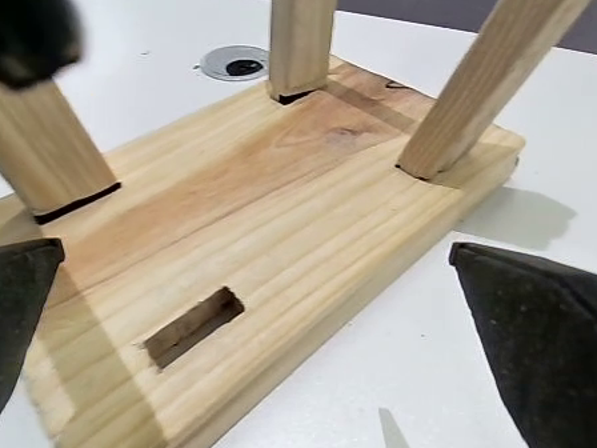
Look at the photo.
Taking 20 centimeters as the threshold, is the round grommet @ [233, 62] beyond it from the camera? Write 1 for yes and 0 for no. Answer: 1
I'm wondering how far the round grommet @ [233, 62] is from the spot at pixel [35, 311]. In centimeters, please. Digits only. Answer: 30.8
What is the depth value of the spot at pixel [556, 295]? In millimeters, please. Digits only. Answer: 75
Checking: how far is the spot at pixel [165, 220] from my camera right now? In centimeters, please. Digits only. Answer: 18.5
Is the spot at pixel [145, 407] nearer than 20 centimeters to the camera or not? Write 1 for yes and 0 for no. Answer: 1
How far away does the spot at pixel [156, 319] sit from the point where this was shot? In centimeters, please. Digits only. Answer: 14.9
